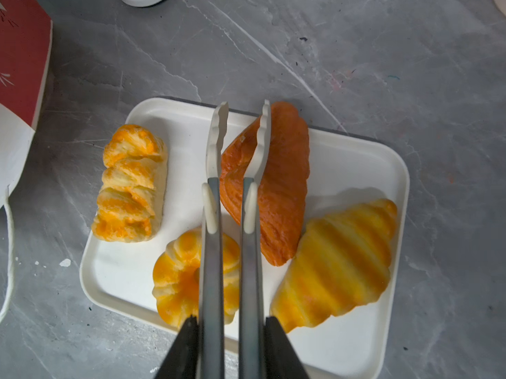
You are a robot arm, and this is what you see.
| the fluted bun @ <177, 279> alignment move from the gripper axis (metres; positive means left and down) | (0.044, 0.066) |
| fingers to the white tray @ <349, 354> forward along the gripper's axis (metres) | 0.068 |
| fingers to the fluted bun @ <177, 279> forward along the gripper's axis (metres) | 0.090 |
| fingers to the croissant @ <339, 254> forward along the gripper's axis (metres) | 0.090 |
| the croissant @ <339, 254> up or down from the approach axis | down |
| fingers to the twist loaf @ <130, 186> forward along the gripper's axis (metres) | 0.143 |
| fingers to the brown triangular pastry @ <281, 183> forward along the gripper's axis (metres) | 0.127 |
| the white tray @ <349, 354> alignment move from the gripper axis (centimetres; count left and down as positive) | (-11.3, 13.4) |
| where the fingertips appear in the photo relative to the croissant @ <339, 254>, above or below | below |
